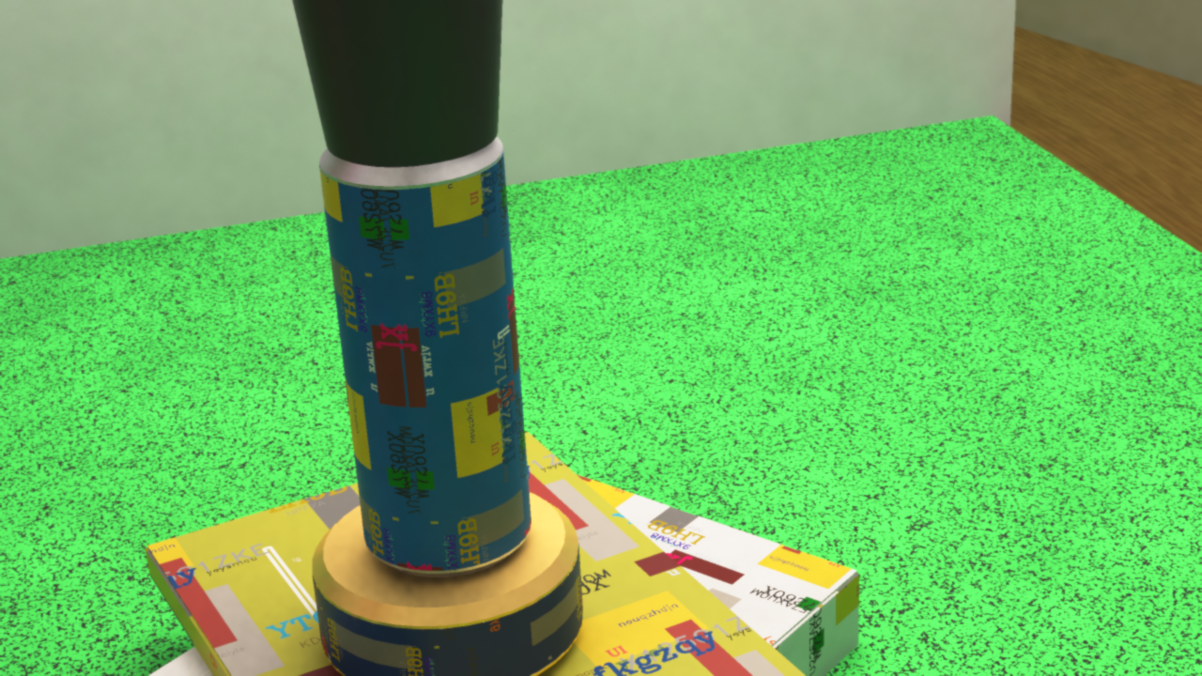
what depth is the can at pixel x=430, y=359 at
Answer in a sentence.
I'd say 21 inches.
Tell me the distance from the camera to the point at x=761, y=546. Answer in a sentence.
The camera is 27 inches from the point at x=761, y=546.
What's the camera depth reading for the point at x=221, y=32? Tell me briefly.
40 inches, roughly.
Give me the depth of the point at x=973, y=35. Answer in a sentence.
That's 45 inches.
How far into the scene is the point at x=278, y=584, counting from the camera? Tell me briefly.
25 inches from the camera.
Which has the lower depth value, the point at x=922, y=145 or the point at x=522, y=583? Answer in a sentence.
The point at x=522, y=583 is nearer.
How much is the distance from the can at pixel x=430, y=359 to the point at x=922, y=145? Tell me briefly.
25 inches or so.
